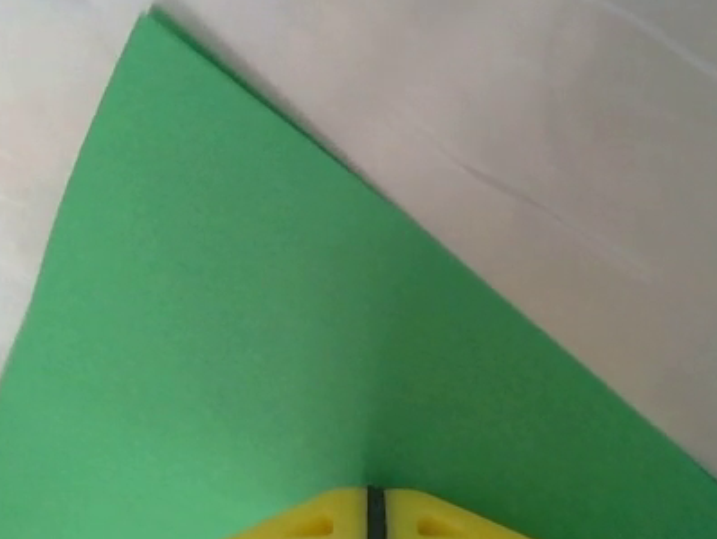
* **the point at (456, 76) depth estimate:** 0.072 m
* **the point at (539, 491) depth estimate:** 0.082 m
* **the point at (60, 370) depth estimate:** 0.114 m
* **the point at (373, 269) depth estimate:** 0.081 m
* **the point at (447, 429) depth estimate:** 0.084 m
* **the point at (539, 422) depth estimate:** 0.079 m
